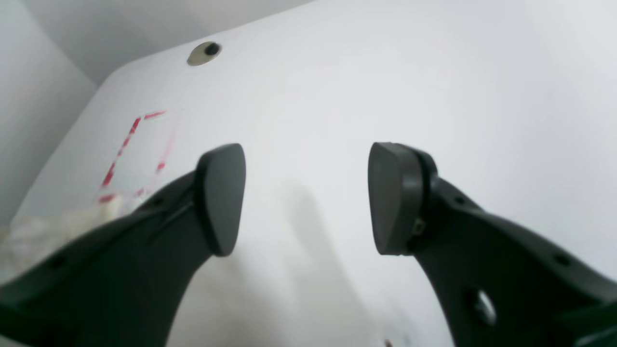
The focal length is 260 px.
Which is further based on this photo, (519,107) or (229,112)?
(229,112)

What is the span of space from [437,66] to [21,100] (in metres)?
0.76

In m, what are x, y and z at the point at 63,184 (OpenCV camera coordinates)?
(-0.359, 0.012, 0.371)

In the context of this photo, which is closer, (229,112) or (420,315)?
(420,315)

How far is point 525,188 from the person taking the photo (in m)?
0.18

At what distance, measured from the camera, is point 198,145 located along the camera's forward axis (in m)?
0.32

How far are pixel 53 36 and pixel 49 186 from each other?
424 millimetres

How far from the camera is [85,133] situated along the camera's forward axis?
461 mm

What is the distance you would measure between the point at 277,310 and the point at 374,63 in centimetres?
27.9

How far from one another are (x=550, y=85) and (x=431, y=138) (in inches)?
4.34

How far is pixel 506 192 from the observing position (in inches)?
7.22

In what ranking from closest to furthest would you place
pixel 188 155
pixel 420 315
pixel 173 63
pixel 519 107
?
pixel 420 315, pixel 519 107, pixel 188 155, pixel 173 63

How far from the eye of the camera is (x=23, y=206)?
372mm

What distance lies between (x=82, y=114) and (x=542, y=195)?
72.6 centimetres

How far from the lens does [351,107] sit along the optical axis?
0.28 m

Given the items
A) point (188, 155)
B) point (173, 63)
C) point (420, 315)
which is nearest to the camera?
point (420, 315)

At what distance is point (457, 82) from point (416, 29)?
117mm

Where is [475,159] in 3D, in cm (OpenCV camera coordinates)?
(12.6, -1.3, 20.3)

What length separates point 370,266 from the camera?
178 millimetres

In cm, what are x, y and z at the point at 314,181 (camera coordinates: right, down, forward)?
(0.1, 0.5, 23.4)

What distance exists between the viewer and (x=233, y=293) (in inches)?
7.58

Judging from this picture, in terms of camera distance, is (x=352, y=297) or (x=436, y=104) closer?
(x=352, y=297)

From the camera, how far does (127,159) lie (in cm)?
35.7
